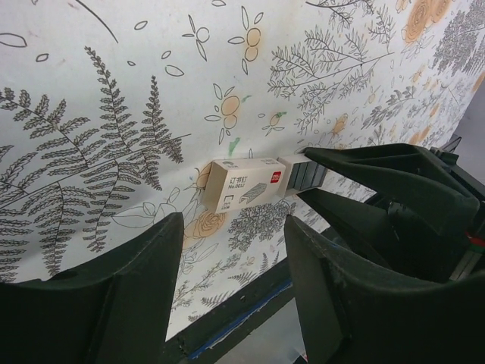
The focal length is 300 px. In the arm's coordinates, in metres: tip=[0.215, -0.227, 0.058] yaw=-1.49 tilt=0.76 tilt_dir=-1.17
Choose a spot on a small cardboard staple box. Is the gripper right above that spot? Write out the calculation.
Small cardboard staple box: at (239, 183)
Where the gripper would land: (187, 183)
Offset right in the image ≈ 0.027 m
Offset up in the image ≈ -0.005 m
Image right, in the arm's axes = (cos(yaw), sin(yaw)) = (cos(-1.49), sin(-1.49)) = (0.081, -0.997)
Image up, in the arm's axes = (-sin(yaw), cos(yaw)) = (0.997, 0.081)
Move = offset right × image right + offset up × image up = 0.027 × (0.081, -0.997) + (-0.005) × (0.997, 0.081) = (-0.003, -0.027) m
New position = tip + move = (0.215, -0.227) + (-0.003, -0.027) = (0.212, -0.254) m
Distance to move = √((-0.003)² + (-0.027)²) = 0.027 m
Lined up (within 0.02 m)? 0.027 ≥ 0.02, so no
